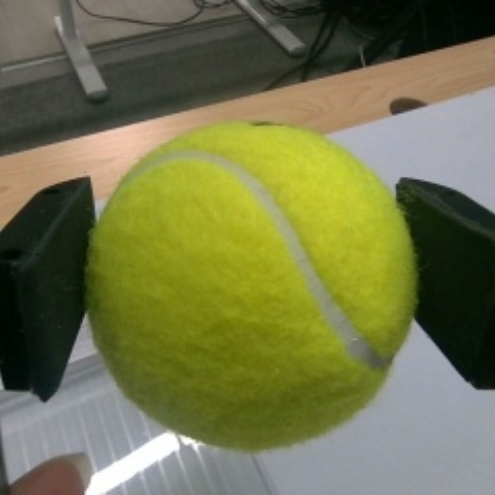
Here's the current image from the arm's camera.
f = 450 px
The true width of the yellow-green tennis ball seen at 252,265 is 66 millimetres.
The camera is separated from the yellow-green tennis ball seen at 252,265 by 77 millimetres.
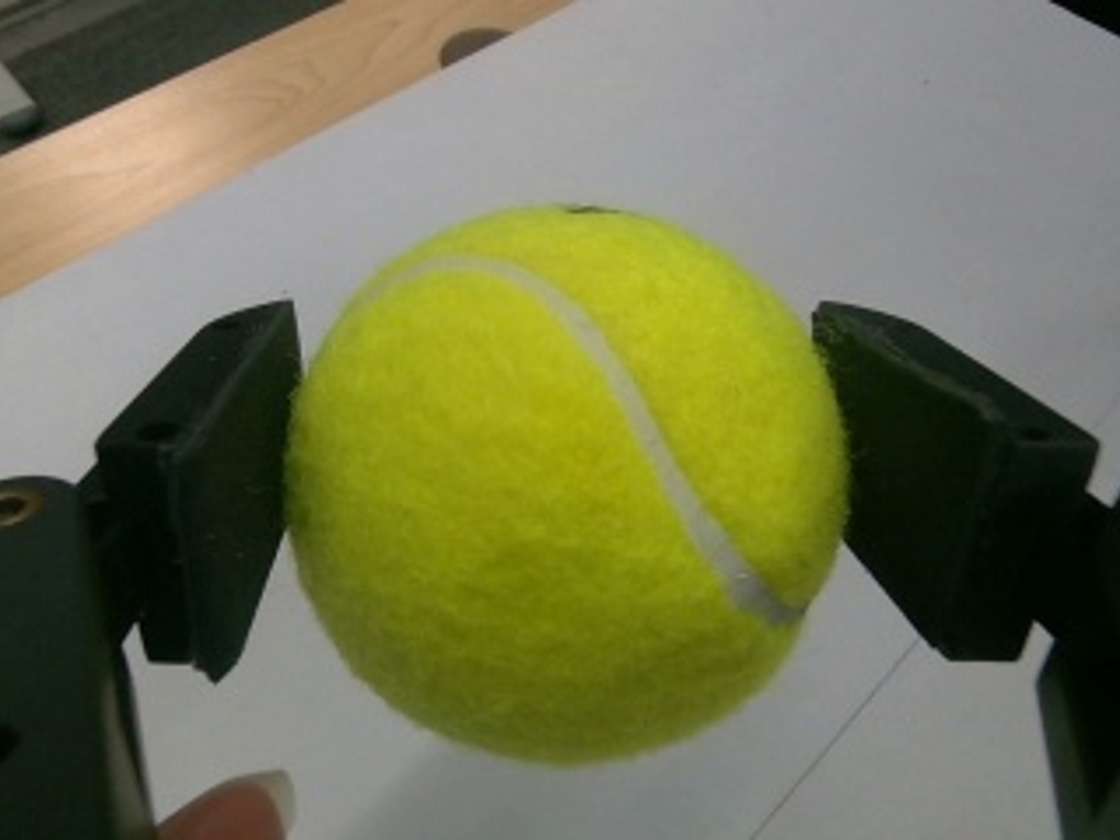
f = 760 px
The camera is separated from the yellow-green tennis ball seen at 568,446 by 77 millimetres.
